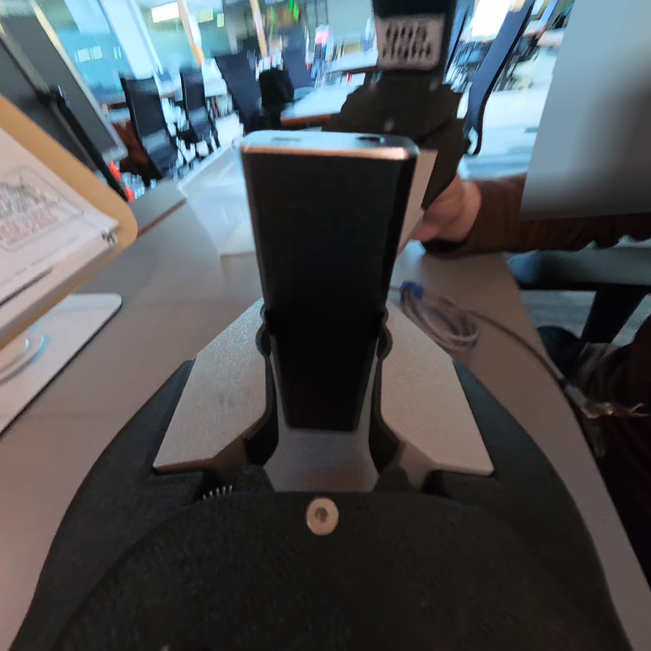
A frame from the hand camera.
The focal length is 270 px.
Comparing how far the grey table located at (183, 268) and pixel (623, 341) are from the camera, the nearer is the grey table located at (183, 268).
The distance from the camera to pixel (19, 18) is 57.1 centimeters.
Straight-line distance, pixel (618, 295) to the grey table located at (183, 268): 64.0 centimeters.
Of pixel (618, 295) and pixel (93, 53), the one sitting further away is pixel (93, 53).
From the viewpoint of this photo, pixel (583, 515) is 15.1 centimeters away.
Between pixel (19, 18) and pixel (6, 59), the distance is 10.1 centimeters.
